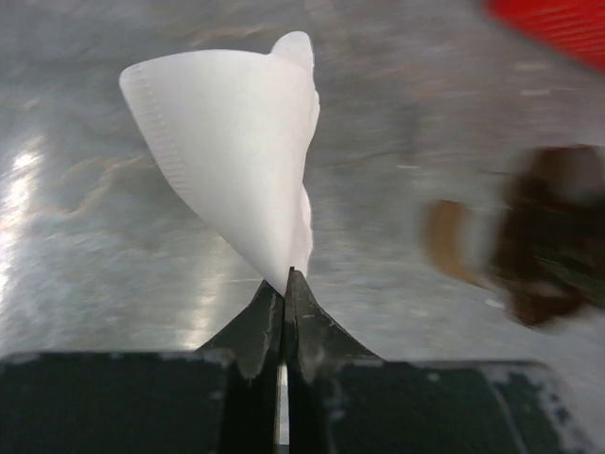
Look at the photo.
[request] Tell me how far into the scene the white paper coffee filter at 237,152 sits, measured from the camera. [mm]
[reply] 97 mm
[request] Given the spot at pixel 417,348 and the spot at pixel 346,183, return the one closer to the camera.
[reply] the spot at pixel 346,183
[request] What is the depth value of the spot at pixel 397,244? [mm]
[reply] 339 mm
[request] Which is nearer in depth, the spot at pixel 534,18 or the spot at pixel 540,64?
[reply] the spot at pixel 534,18
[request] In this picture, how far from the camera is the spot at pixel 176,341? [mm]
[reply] 267 mm
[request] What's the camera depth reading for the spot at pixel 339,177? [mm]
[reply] 305 mm
